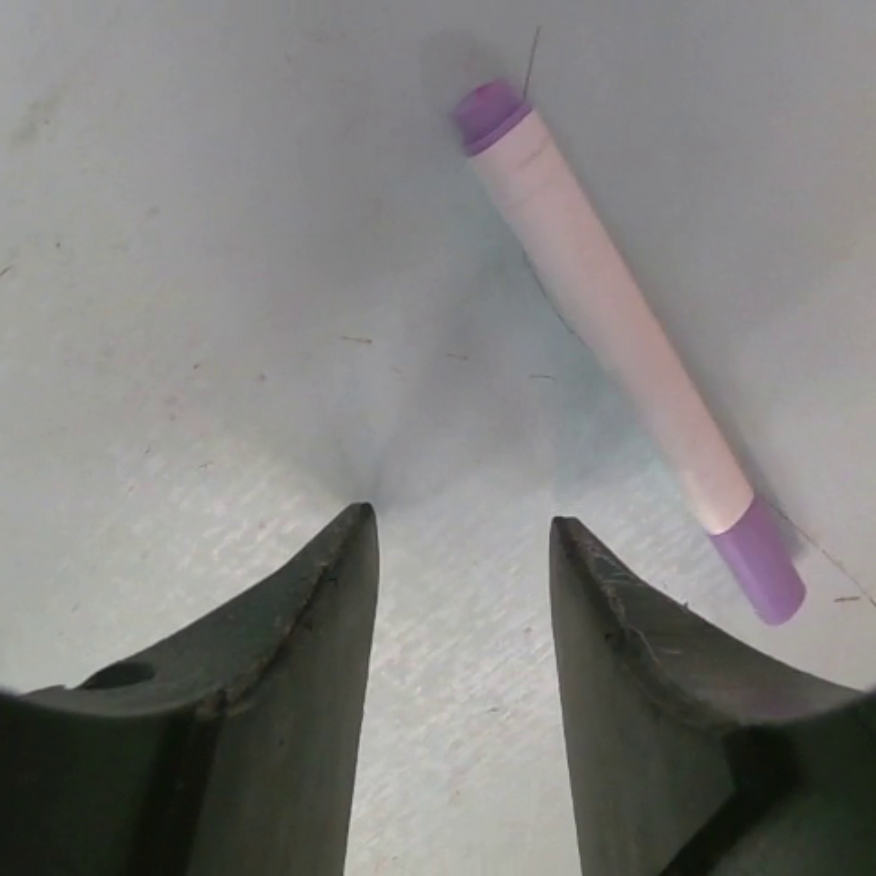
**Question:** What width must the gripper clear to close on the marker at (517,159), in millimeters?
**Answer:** 12

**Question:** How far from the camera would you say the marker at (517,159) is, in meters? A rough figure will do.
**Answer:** 0.13

